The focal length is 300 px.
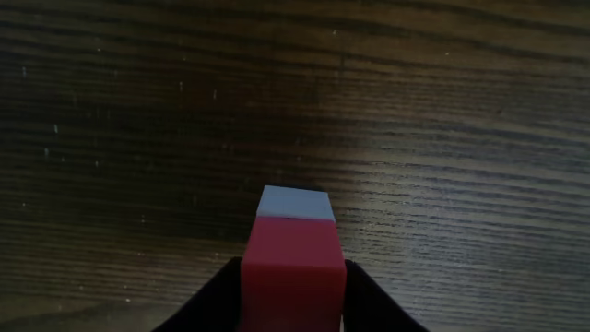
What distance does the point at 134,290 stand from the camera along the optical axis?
5.27 inches

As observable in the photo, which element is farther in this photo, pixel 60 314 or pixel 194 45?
pixel 60 314

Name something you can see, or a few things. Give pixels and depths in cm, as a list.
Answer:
- white cube (295, 203): 10.6 cm
- wood-grain table (461, 110): 11.2 cm
- red cube (294, 282): 7.3 cm

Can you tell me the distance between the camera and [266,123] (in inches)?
4.53

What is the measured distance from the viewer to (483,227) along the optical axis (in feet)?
0.406

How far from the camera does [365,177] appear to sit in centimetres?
11.9

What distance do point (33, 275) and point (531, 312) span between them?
8.83 inches

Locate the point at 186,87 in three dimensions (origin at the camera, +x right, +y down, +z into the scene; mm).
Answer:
(-38, -30, 113)

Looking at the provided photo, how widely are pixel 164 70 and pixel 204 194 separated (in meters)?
0.050

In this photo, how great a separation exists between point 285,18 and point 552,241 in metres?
0.141

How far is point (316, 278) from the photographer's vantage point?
73 mm

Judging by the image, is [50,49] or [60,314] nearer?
[50,49]

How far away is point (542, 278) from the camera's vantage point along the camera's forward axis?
129mm

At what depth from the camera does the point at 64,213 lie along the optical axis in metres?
0.126

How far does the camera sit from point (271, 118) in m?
0.115

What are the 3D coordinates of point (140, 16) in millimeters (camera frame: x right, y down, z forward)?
(-53, -54, 107)

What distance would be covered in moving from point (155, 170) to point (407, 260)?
112 millimetres
